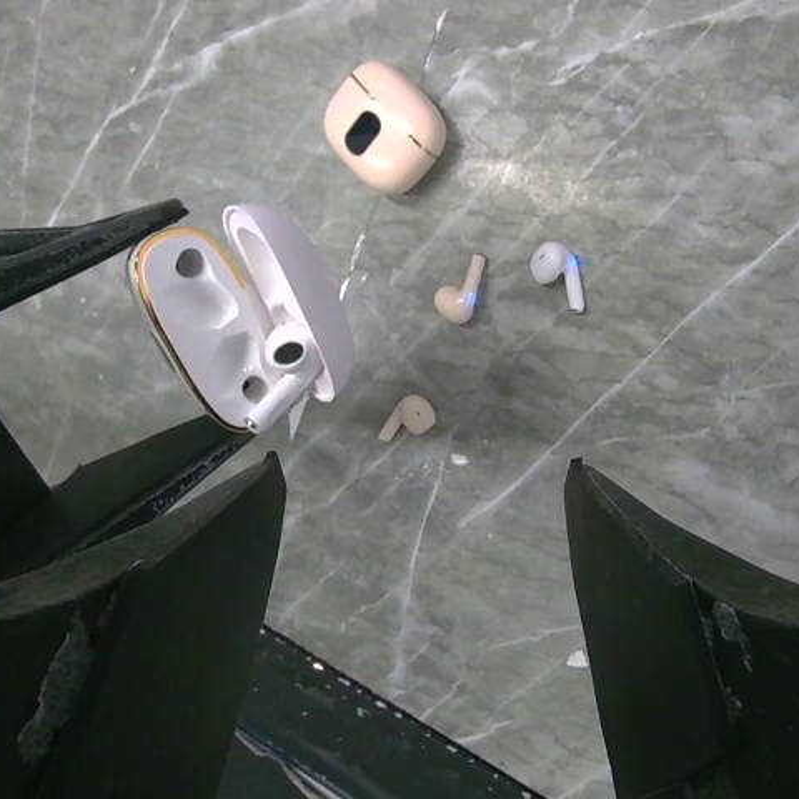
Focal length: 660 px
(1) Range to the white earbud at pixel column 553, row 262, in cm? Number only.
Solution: 27.1
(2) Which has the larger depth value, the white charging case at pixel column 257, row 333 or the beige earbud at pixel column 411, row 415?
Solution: beige earbud
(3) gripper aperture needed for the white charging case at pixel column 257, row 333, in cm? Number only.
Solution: 4.4
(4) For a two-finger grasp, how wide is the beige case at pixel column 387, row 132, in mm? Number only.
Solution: 51
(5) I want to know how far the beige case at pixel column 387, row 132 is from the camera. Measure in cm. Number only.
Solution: 27.4
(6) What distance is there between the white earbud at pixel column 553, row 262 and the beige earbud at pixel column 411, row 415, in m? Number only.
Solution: 0.092
